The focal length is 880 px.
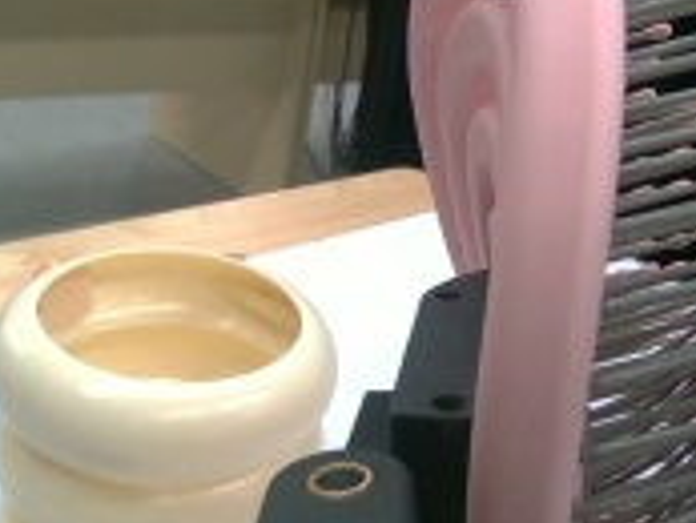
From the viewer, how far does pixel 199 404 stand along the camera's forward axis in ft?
0.83

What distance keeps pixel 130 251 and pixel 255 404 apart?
0.273 ft

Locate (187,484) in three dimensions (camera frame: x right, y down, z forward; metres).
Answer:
(-0.046, 0.065, 0.263)

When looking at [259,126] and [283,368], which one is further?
[259,126]

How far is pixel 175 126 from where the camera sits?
228.2cm

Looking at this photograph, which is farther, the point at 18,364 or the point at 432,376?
the point at 18,364

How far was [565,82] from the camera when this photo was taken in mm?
65

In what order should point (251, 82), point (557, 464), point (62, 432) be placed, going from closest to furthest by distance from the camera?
point (557, 464)
point (62, 432)
point (251, 82)

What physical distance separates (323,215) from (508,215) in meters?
0.57

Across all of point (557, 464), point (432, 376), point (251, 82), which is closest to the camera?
point (557, 464)

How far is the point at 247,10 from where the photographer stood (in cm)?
182.9

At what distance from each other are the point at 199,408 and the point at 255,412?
0.63 inches

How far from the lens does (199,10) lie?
177.2 centimetres

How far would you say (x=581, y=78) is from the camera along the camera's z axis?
65 millimetres

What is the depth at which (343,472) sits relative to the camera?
7.7 centimetres

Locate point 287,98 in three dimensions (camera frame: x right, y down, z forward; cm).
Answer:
(-11.9, -34.7, 197.8)

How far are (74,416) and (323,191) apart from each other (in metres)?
0.43

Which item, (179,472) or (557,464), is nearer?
(557,464)

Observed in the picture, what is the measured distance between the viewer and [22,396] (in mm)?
259

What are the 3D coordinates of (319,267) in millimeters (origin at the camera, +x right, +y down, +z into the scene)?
(-15, 4, 534)

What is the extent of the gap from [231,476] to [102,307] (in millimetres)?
84

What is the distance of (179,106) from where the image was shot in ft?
7.41
